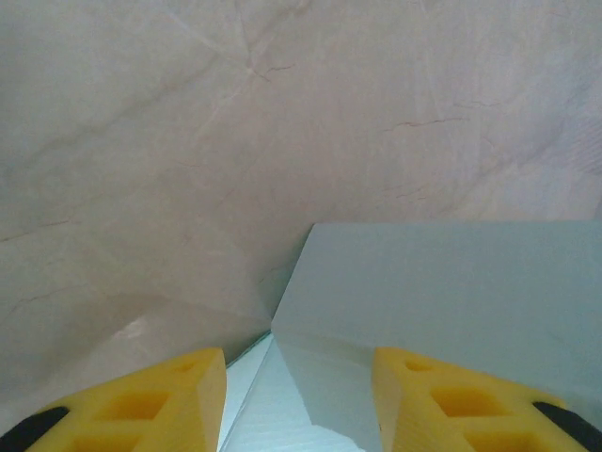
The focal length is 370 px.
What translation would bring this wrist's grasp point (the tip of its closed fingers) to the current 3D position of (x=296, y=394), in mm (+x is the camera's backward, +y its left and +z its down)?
(-67, 0, 37)

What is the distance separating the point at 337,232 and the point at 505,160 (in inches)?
6.86

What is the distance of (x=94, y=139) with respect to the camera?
79mm

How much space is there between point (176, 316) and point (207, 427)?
38 mm

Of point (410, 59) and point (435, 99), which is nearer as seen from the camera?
point (410, 59)

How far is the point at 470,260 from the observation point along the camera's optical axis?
0.10 m

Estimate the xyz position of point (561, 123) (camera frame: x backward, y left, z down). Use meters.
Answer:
(-0.299, -0.217, -0.085)

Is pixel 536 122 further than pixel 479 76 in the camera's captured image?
Yes

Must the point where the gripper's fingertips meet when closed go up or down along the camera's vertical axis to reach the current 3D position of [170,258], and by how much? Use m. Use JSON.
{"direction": "up", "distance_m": 0.027}

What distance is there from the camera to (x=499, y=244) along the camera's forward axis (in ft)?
0.33

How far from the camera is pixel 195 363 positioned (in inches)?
3.15

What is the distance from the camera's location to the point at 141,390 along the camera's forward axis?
7.0 cm

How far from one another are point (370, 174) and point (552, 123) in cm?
22.8

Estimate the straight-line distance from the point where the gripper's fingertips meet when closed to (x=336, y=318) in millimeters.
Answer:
20

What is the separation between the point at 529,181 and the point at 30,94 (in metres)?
0.32

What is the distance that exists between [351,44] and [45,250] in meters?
0.10

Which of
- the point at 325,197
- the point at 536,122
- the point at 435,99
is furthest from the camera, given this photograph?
the point at 536,122

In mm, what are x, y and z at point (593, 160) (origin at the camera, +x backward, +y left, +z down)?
(-428, -348, -78)

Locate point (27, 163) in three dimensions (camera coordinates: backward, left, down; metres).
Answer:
(-0.072, 0.053, -0.013)

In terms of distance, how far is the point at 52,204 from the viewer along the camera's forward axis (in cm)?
7.7

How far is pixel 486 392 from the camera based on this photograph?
6.8 cm

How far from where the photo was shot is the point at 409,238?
0.11 metres

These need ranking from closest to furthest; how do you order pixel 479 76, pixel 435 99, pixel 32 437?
pixel 32 437 < pixel 435 99 < pixel 479 76

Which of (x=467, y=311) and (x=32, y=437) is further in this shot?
(x=467, y=311)

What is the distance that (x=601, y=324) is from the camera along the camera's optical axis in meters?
0.08

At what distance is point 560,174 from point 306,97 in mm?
336

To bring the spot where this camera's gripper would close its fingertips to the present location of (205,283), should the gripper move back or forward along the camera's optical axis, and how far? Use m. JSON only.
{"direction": "forward", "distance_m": 0.017}
